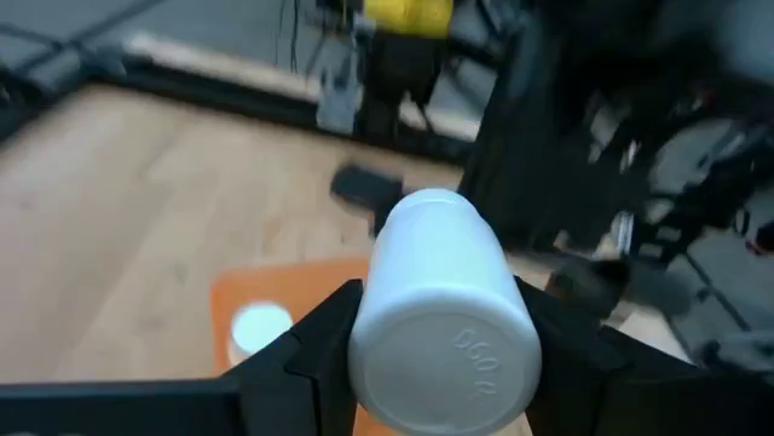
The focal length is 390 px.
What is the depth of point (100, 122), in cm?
43.7
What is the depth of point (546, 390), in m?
0.08
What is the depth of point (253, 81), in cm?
57.4
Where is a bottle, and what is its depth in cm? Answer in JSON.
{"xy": [444, 343], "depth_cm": 7.3}
